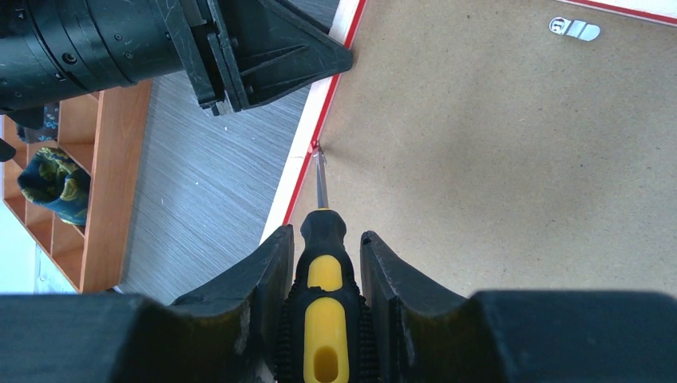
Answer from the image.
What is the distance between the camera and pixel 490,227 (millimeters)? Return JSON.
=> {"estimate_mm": 210}
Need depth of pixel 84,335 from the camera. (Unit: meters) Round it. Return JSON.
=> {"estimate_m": 0.03}
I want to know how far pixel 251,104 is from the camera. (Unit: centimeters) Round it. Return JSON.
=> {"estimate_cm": 21}
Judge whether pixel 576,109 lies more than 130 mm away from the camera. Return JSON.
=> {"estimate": true}
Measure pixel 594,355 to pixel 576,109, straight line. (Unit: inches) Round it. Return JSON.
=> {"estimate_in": 8}
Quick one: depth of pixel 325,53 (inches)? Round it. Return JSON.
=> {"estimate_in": 9}
